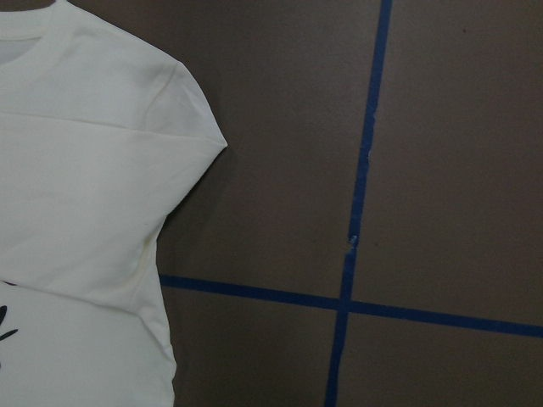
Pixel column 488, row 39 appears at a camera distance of 36 centimeters.
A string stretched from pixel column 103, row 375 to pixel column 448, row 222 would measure 33 centimeters.
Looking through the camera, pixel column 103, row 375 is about 34 centimeters away.
